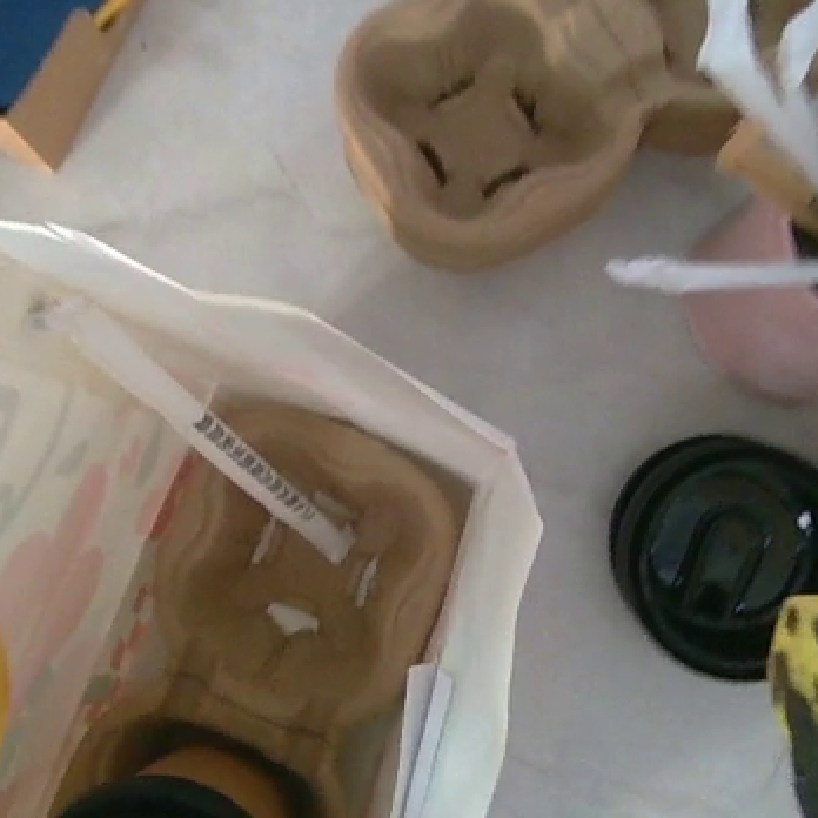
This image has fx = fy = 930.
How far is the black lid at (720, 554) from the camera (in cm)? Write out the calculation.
Actual size ~ 8.6 cm
Opposite edges: (643, 622), (817, 470)
Apparent size = sqrt((817 - 643)**2 + (622 - 470)**2) = 231 px
Distance = focal length * actual size / apparent size = 930 * 8.6 / 231 = 34.6 cm
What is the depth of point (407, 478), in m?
0.354
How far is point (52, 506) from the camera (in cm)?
24.5
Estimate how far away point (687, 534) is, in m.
0.362
